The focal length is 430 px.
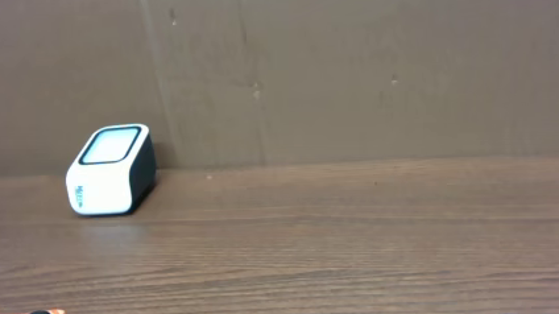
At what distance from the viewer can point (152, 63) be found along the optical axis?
0.635m

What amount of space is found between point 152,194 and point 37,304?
226 millimetres

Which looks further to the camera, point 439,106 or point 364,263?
point 439,106

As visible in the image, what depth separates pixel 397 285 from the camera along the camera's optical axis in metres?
0.369

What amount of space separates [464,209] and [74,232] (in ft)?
1.545

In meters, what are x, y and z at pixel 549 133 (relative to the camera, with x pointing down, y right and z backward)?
(-0.030, 0.356, -0.558)

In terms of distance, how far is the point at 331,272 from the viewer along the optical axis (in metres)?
0.397

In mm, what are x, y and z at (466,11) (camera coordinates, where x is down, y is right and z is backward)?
(-177, 227, -523)

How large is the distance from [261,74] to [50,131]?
1.261ft

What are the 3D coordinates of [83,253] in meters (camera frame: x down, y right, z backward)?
(0.111, -0.224, -0.486)

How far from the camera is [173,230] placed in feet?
1.675

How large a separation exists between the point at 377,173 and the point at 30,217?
1.590 ft

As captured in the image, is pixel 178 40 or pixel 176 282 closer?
pixel 176 282

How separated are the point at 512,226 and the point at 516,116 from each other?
7.71 inches

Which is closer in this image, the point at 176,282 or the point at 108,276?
the point at 176,282

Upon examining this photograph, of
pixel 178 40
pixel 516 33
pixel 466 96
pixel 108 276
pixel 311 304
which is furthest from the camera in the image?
pixel 178 40

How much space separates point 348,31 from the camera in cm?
56.1

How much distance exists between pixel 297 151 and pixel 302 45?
0.153 m

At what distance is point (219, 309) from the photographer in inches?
14.60

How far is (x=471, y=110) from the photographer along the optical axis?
0.567 m

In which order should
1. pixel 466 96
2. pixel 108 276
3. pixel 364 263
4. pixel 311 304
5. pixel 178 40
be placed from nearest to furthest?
pixel 311 304, pixel 364 263, pixel 108 276, pixel 466 96, pixel 178 40

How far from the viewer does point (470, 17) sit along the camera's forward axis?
52.6 cm

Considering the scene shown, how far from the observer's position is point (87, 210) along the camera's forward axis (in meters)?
0.561
